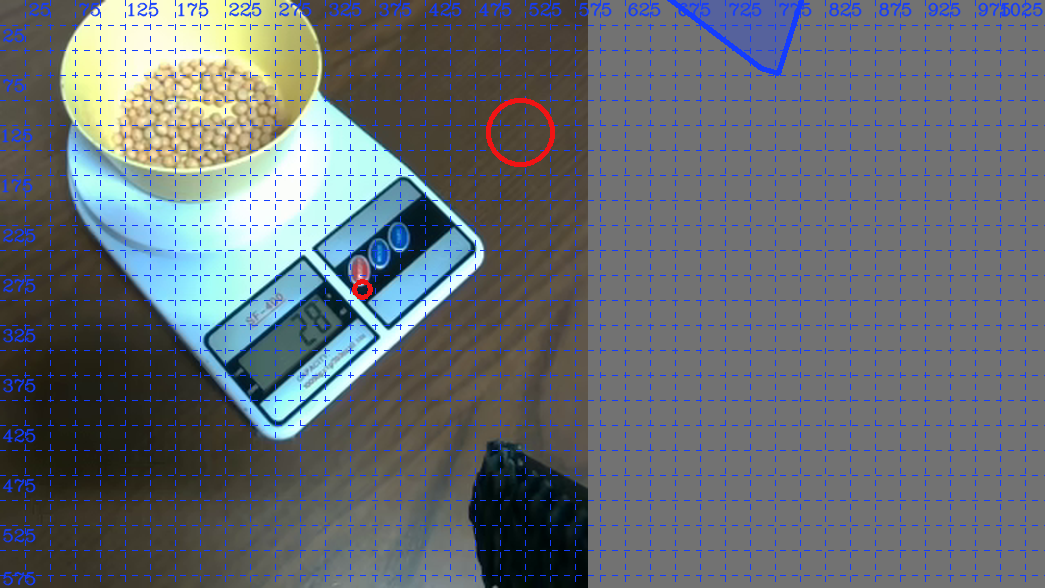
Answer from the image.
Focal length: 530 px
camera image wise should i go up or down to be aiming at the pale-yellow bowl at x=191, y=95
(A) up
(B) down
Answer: A
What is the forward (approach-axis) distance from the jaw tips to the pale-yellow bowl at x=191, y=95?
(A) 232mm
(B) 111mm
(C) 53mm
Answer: A
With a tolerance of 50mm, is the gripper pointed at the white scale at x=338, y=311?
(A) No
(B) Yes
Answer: A
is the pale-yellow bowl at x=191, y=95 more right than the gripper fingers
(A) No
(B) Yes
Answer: A
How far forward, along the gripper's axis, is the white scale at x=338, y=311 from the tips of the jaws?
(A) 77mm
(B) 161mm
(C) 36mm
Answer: B
